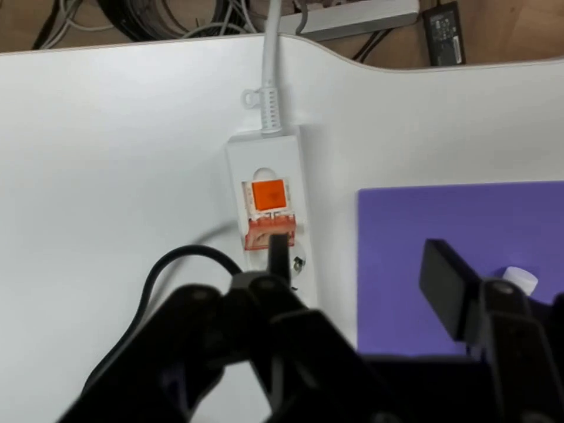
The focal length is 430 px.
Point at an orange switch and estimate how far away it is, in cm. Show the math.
Pixel: (268, 191)
Opposite edges: (254, 197), (285, 192)
Size in pixels = sqrt((285 - 254)^2 + (197 - 192)^2) = 31 px
Real size ≈ 2.1 cm
Distance = focal length * real size / size in pixels = 430 * 2.1 / 31 = 29.1 cm
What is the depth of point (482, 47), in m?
0.967
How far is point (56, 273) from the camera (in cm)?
37.1
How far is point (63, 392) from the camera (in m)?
0.420
